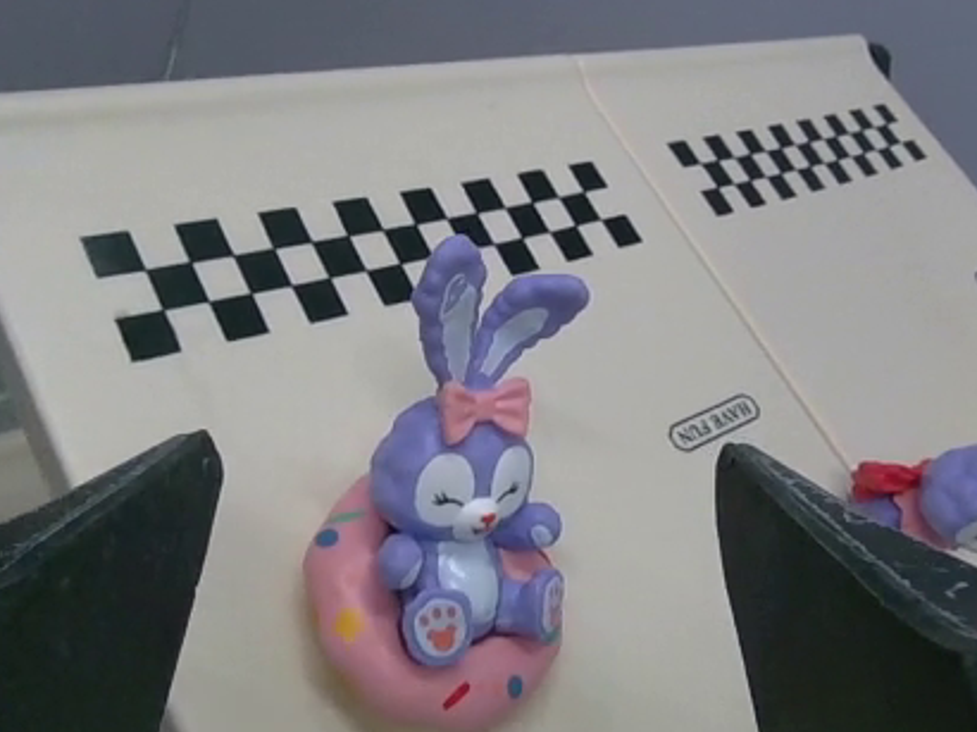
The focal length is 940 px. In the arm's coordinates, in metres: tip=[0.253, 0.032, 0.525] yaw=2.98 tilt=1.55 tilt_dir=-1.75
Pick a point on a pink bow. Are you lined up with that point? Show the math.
Pink bow: pixel (499, 406)
Spot straight below the gripper: (329, 596)
Gap right in the picture ≈ 0.021 m
Gap up in the picture ≈ 0.033 m
Picture right, in the arm's axes = (cos(yaw), sin(yaw)) = (cos(2.98), sin(2.98)) = (-0.987, 0.161)
Picture up, in the arm's axes = (-sin(yaw), cos(yaw)) = (-0.161, -0.987)
Move = gap right × picture right + gap up × picture up = 0.021 × (-0.987, 0.161) + 0.033 × (-0.161, -0.987) = (-0.026, -0.029) m
Target = tip + move = (0.253, 0.032) + (-0.026, -0.029) = (0.227, 0.003) m
Distance to move = √((-0.026)² + (-0.029)²) = 0.039 m
Lined up (within 0.02 m)? 0.039 ≥ 0.02, so no
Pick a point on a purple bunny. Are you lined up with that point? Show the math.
Purple bunny: pixel (451, 470)
Spot straight below the gripper: (329, 596)
Gap right in the picture ≈ 0.014 m
Gap up in the picture ≈ 0.021 m
Picture right, in the arm's axes = (cos(yaw), sin(yaw)) = (cos(2.98), sin(2.98)) = (-0.987, 0.161)
Picture up, in the arm's axes = (-sin(yaw), cos(yaw)) = (-0.161, -0.987)
Move = gap right × picture right + gap up × picture up = 0.014 × (-0.987, 0.161) + 0.021 × (-0.161, -0.987) = (-0.017, -0.018) m
Target = tip + move = (0.253, 0.032) + (-0.017, -0.018) = (0.236, 0.014) m
Distance to move = √((-0.017)² + (-0.018)²) = 0.025 m
Lined up (within 0.02 m)? 0.025 ≥ 0.02, so no
